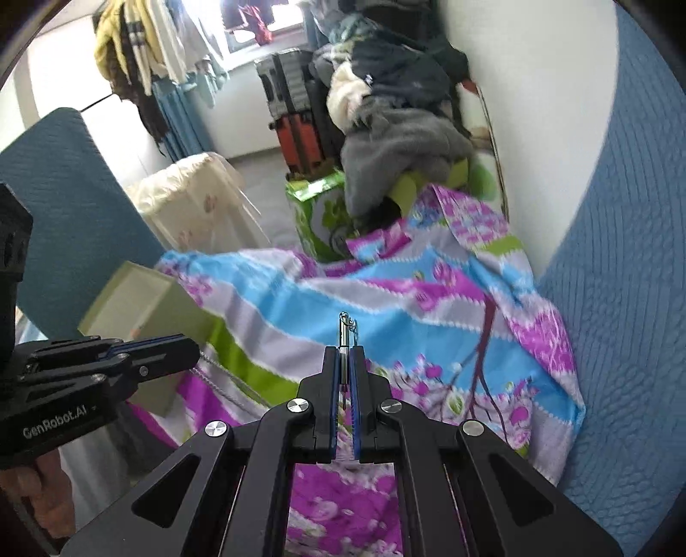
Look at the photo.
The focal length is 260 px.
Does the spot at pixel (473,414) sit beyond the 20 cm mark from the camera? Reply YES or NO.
YES.
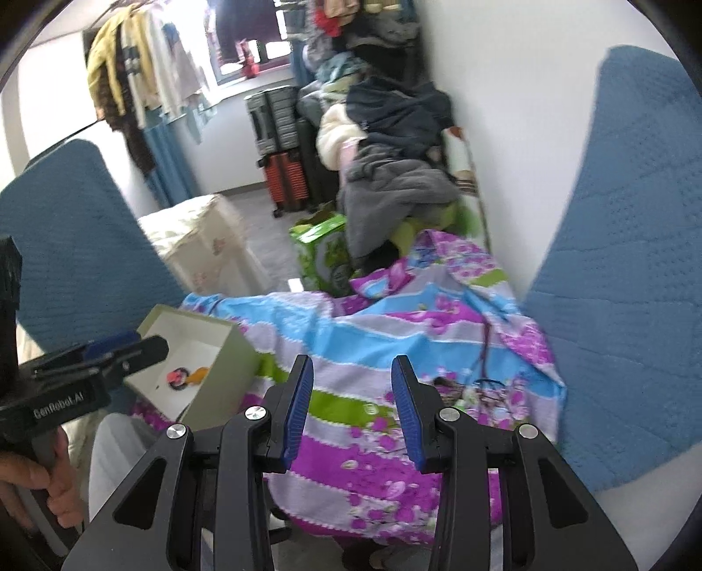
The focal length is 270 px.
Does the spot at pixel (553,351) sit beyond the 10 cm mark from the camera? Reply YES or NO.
YES.
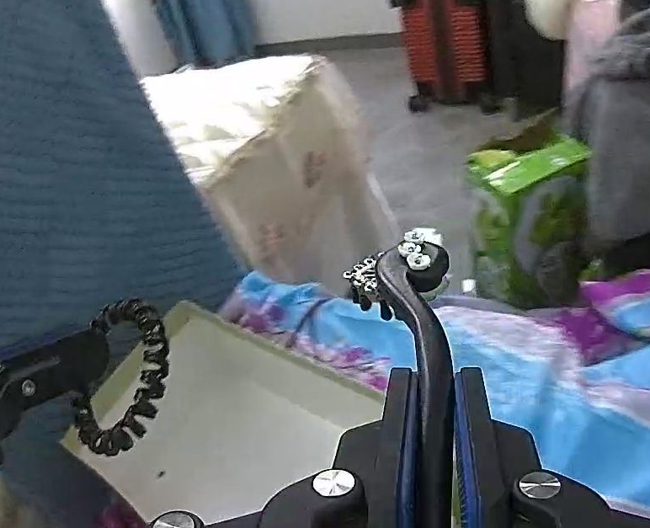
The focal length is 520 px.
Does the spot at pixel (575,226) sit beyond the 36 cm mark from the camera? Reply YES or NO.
YES.
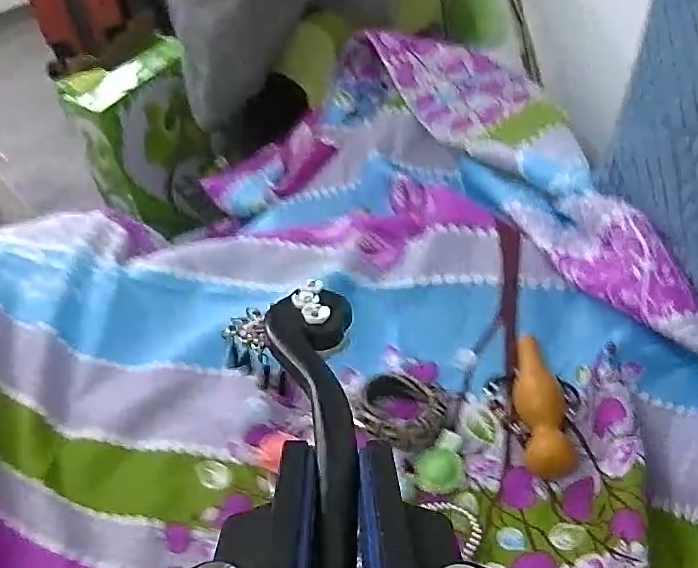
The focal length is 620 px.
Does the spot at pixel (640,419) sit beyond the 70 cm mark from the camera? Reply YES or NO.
NO.
